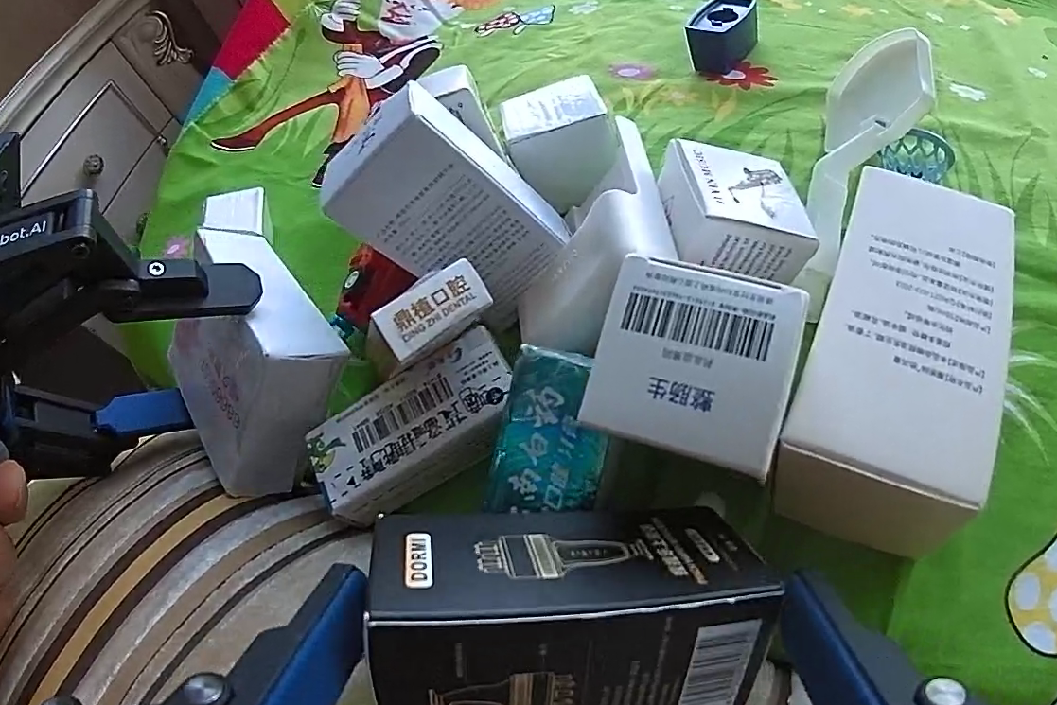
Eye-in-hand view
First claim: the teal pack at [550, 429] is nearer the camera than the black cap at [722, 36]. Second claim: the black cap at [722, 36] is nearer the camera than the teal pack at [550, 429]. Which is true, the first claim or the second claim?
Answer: The first claim
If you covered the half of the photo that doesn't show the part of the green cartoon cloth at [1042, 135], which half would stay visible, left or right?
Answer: Right
